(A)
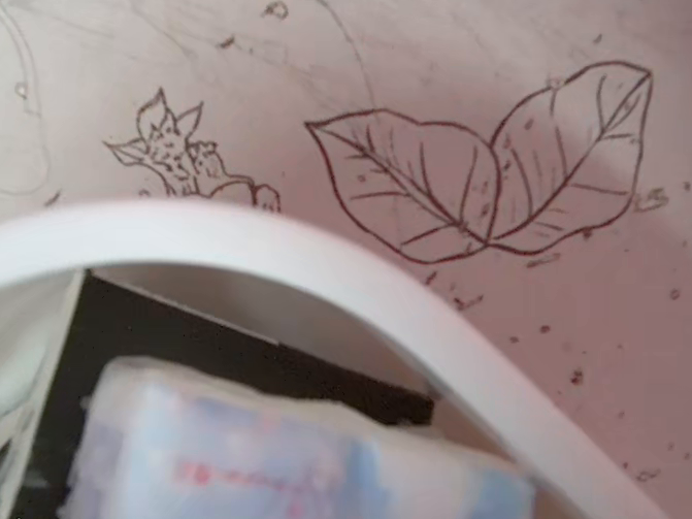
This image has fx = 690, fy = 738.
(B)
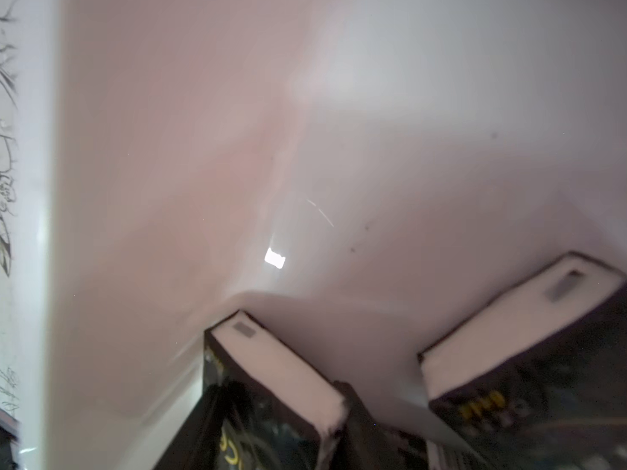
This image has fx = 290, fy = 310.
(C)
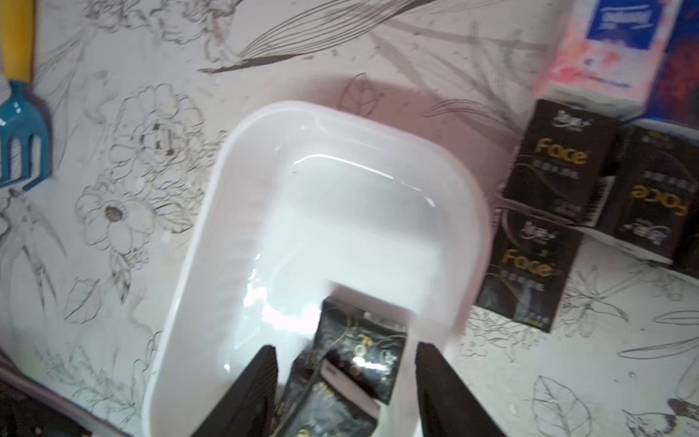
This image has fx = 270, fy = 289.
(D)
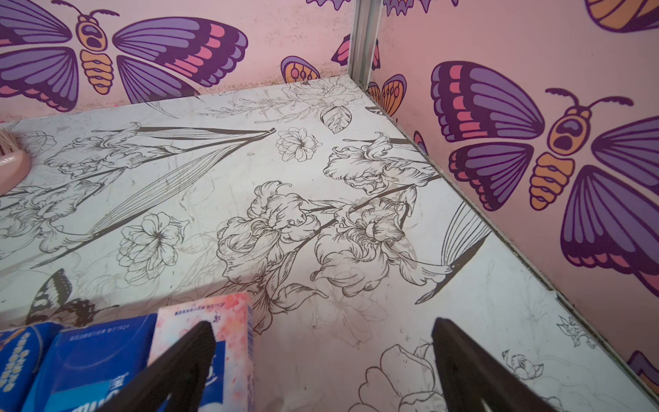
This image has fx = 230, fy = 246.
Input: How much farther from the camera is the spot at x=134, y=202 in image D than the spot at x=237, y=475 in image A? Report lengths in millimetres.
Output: 157 millimeters
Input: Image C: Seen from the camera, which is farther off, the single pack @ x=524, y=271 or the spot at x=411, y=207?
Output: the spot at x=411, y=207
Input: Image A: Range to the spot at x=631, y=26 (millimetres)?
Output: roughly 140 millimeters
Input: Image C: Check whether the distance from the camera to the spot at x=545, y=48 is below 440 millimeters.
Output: yes
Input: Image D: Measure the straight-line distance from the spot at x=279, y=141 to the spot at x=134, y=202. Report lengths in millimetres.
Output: roughly 163 millimeters
